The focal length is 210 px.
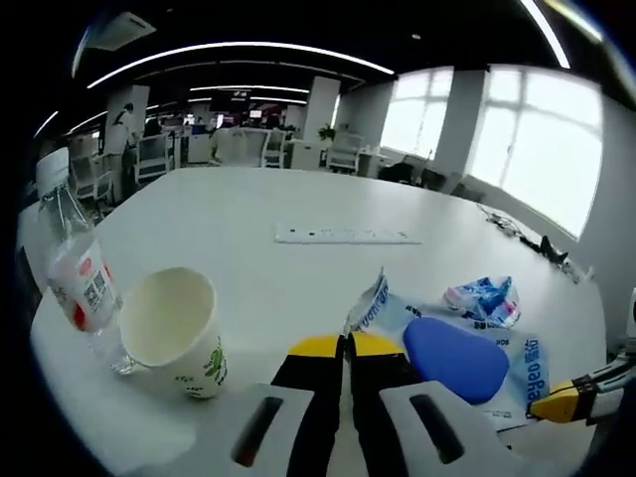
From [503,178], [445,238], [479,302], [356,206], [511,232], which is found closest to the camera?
[479,302]

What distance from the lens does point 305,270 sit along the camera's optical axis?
0.893 ft

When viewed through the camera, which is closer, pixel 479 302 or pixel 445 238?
pixel 479 302

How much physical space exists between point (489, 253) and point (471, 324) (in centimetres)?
40.7

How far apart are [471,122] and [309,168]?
2386mm

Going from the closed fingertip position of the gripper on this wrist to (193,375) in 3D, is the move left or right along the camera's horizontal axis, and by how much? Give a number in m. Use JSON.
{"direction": "left", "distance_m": 0.079}

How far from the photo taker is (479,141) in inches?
80.14

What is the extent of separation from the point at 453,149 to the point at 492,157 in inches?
24.71

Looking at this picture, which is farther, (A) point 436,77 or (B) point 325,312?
(A) point 436,77

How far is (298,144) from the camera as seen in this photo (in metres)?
2.658

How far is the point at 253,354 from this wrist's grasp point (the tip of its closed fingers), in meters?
0.088

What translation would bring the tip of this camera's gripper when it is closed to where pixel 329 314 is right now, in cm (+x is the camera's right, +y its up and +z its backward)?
(-0.7, -2.2, -8.9)

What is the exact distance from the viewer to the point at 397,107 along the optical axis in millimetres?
3489

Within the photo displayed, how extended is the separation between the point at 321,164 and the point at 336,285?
2969 mm

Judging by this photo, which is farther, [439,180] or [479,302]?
[439,180]

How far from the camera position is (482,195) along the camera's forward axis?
6.739 ft

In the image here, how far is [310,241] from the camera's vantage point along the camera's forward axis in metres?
0.338

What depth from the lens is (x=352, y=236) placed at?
15.20 inches

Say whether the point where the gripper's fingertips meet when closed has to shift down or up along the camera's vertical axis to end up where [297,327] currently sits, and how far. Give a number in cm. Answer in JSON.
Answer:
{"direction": "down", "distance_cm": 2.9}

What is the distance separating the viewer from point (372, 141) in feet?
14.206

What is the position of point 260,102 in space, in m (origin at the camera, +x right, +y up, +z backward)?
(-2.163, 3.959, -4.584)

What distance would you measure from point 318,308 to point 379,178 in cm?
267.4

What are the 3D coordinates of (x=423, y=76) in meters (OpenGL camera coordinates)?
(1.559, 3.095, -2.682)

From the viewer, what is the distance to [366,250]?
13.67 inches

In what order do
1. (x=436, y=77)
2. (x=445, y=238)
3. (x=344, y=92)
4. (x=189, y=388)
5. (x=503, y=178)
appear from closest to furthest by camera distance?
(x=189, y=388) < (x=445, y=238) < (x=503, y=178) < (x=436, y=77) < (x=344, y=92)

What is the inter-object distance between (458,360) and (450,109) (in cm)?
338.5

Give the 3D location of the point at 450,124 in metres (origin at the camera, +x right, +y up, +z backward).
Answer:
(1.621, 1.743, -2.366)
